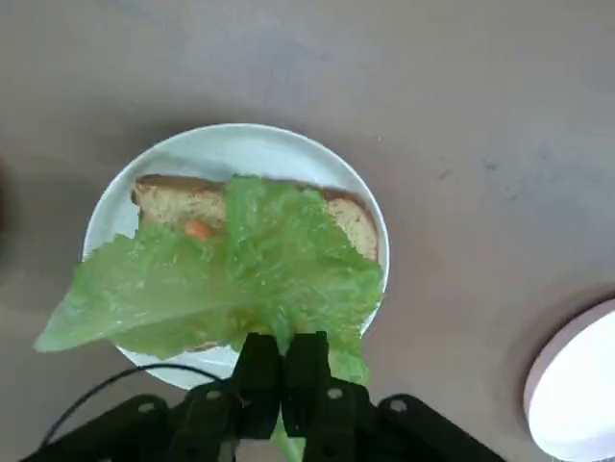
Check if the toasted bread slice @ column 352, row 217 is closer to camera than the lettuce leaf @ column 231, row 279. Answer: No.
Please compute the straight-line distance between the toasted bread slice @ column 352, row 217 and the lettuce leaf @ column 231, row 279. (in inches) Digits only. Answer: 4
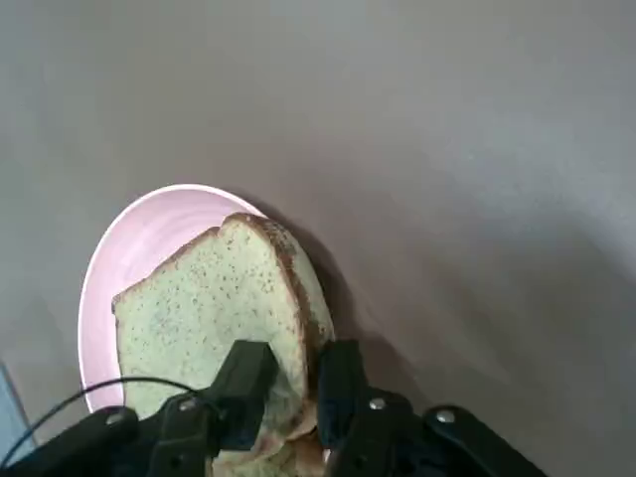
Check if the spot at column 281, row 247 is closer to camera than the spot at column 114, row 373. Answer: Yes.
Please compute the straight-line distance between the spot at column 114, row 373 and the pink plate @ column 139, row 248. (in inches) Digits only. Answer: 3
